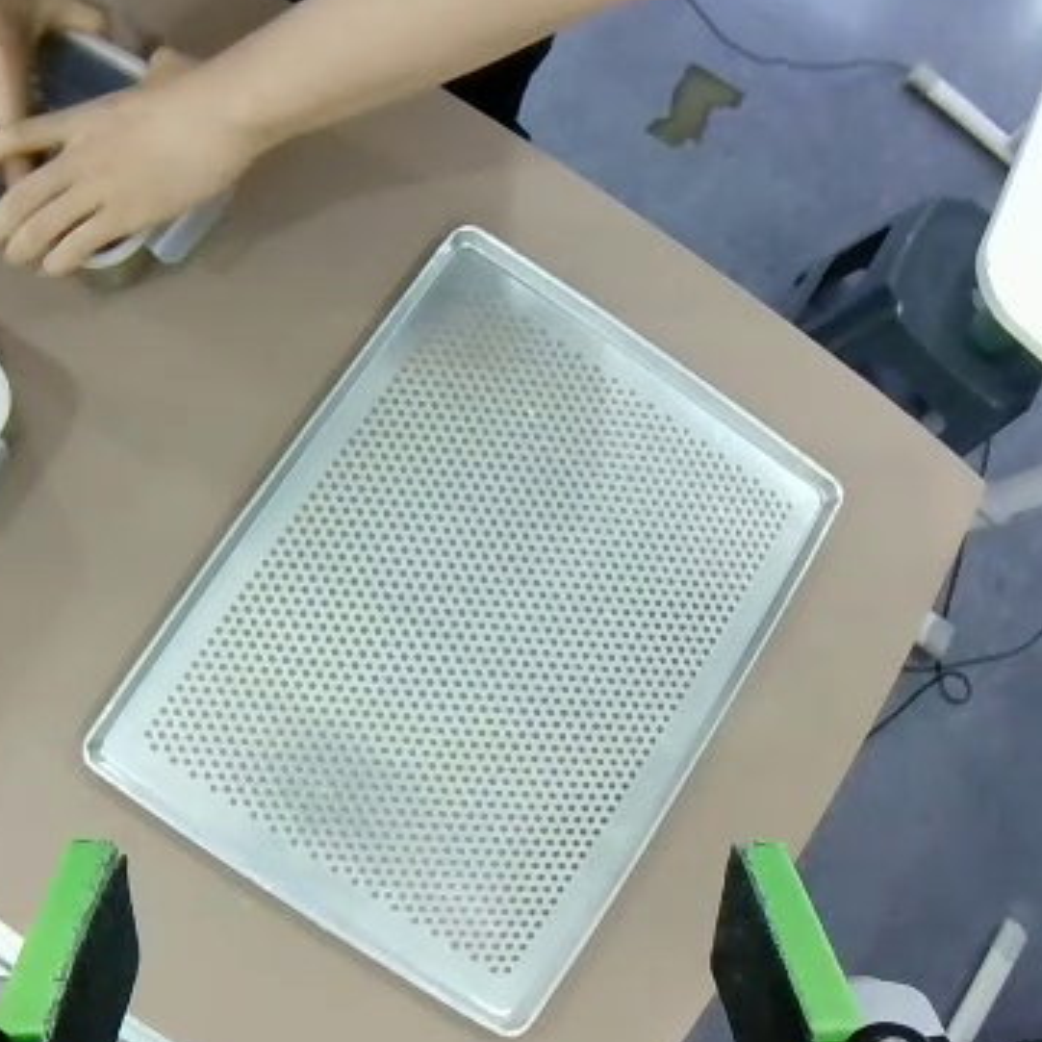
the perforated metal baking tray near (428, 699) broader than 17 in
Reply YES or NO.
NO.

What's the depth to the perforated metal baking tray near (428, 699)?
60.4 cm.

